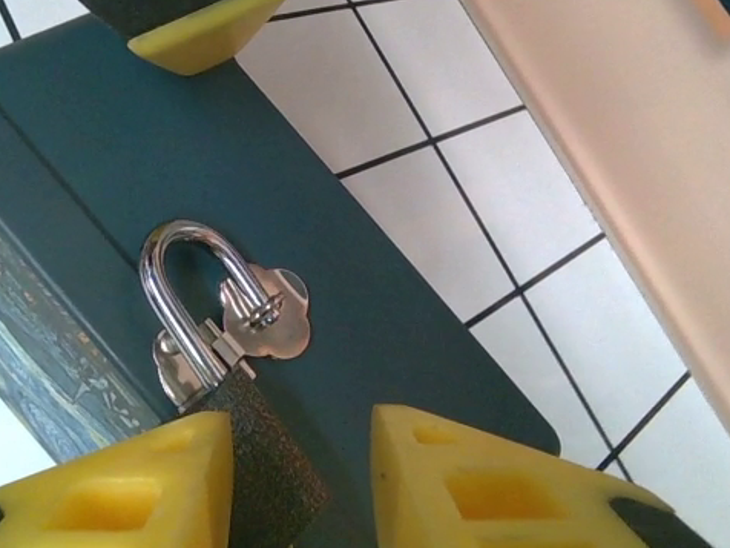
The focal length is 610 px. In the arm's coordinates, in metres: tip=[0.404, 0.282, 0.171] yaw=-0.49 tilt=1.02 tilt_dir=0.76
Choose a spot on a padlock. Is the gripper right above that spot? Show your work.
Padlock: pixel (272, 456)
Where the gripper would land: (258, 452)
Gap right in the picture ≈ 0.003 m
Gap up in the picture ≈ -0.001 m
Picture right, in the arm's axes = (cos(yaw), sin(yaw)) = (cos(-0.49), sin(-0.49)) = (0.882, -0.471)
Picture up, in the arm's axes = (-sin(yaw), cos(yaw)) = (0.471, 0.882)
Move = gap right · picture right + gap up · picture up = 0.003 · (0.882, -0.471) + (-0.001) · (0.471, 0.882) = (0.002, -0.002) m
New position = tip + move = (0.404, 0.282) + (0.002, -0.002) = (0.406, 0.280) m
Length of the move = √(0.002² + (-0.002)²) = 0.003 m
Lined up (within 0.02 m)? 0.003 < 0.02, so yes
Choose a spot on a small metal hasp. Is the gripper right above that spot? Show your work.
Small metal hasp: pixel (272, 321)
Where the gripper would land: (258, 452)
Gap right in the picture ≈ 0.007 m
Gap up in the picture ≈ 0.027 m
Picture right, in the arm's axes = (cos(yaw), sin(yaw)) = (cos(-0.49), sin(-0.49)) = (0.882, -0.471)
Picture up, in the arm's axes = (-sin(yaw), cos(yaw)) = (0.471, 0.882)
Move = gap right · picture right + gap up · picture up = 0.007 · (0.882, -0.471) + 0.027 · (0.471, 0.882) = (0.019, 0.021) m
New position = tip + move = (0.404, 0.282) + (0.019, 0.021) = (0.423, 0.303) m
Length of the move = √(0.019² + 0.021²) = 0.028 m
Lined up (within 0.02 m)? 0.028 ≥ 0.02, so no
